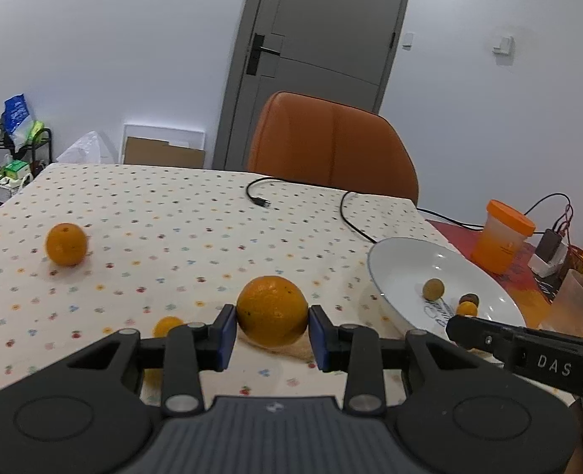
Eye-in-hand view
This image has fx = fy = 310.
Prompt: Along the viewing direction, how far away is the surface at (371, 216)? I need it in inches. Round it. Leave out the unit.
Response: 20

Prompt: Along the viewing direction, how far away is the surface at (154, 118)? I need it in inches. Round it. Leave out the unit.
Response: 58

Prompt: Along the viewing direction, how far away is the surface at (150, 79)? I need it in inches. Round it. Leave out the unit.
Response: 53

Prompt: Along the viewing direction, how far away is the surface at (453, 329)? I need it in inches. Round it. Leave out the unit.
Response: 7

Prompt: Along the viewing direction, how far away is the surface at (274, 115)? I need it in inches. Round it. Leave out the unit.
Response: 23

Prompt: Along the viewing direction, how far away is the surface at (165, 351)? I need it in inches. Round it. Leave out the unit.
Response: 3

